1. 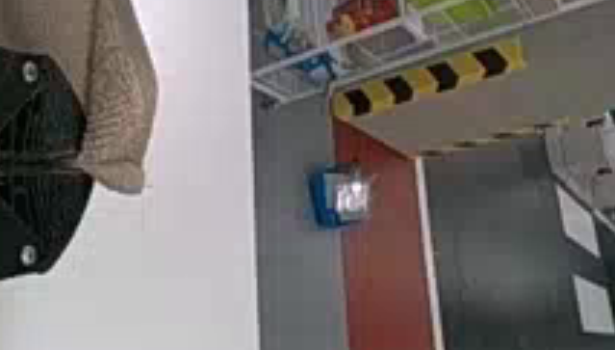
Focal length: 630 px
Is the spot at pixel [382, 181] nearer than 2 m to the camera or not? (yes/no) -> No
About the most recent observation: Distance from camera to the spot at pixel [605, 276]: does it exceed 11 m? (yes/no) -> No
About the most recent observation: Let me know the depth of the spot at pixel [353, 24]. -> Around 1.9 m
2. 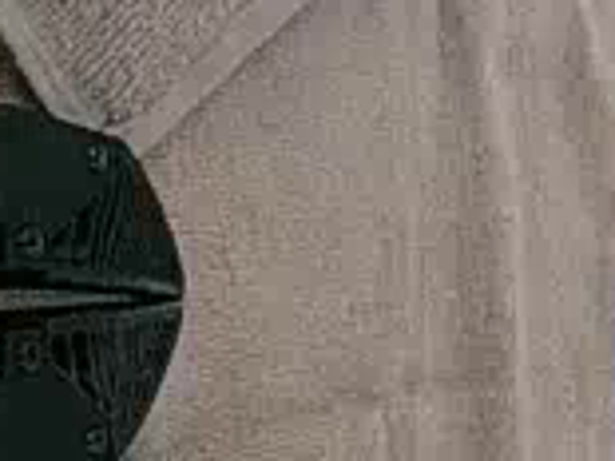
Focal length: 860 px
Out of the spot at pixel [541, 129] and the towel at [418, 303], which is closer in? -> The towel at [418, 303]
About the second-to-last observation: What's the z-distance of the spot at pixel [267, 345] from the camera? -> Around 2.0 m
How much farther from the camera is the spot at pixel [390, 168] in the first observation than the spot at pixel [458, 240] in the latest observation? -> 2.9 m
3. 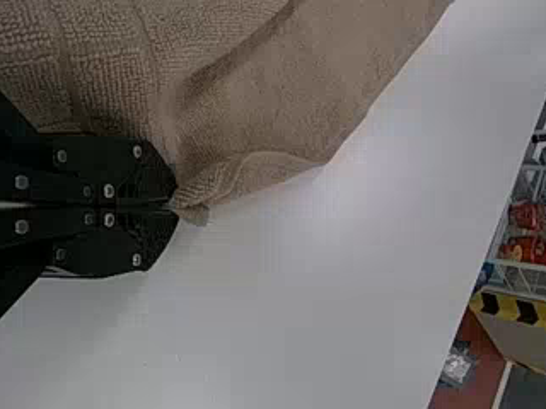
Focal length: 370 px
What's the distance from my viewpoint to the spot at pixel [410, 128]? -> Around 0.4 m
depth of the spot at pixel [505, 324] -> Around 2.0 m
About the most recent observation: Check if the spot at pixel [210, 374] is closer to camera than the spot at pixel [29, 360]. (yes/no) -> No
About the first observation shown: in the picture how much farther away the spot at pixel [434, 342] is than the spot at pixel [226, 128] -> Around 2.4 m
